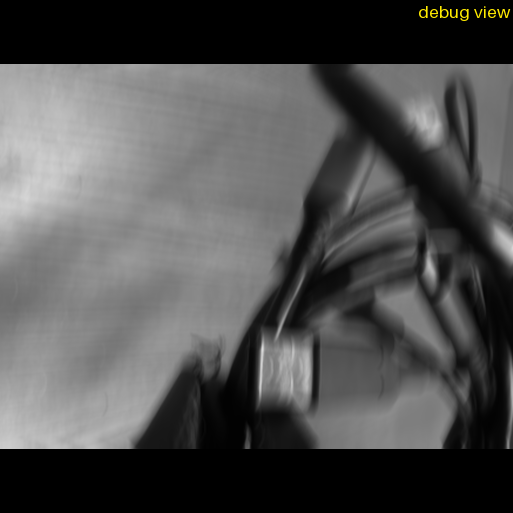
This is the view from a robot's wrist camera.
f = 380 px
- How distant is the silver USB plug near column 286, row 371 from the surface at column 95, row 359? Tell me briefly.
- They're about 0.236 meters apart.
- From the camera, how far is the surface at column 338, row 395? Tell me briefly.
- It's 0.092 meters away.
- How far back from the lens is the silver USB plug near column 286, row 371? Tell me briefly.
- 0.083 meters.
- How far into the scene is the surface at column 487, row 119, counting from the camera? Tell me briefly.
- Depth: 0.720 meters.
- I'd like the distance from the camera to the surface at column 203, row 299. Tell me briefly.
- Roughly 0.336 meters from the viewpoint.
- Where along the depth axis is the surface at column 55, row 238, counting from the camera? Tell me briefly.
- I'd say 0.250 meters.
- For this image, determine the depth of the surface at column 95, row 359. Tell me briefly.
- That's 0.276 meters.
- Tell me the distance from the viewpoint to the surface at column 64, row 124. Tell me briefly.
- Roughly 0.246 meters.
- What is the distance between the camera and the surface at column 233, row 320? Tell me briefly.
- The surface at column 233, row 320 sits about 0.360 meters away.
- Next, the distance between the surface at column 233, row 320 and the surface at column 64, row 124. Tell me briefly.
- approx 0.216 meters
